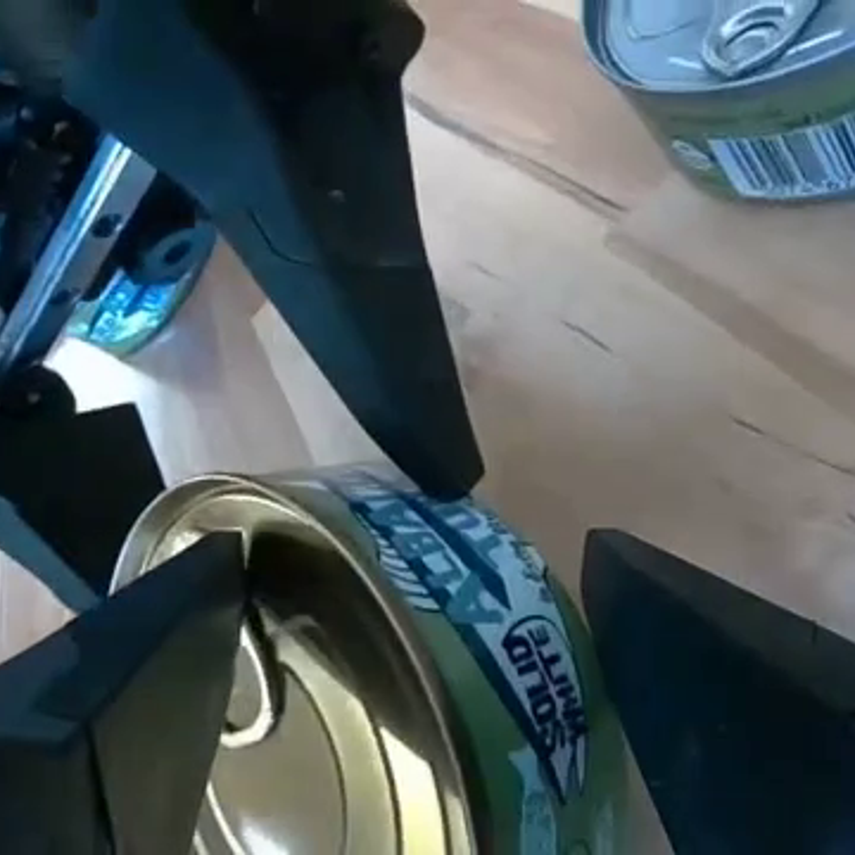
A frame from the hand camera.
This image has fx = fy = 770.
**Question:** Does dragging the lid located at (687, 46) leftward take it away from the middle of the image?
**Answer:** no

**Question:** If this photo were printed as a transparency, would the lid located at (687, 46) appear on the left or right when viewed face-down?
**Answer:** left

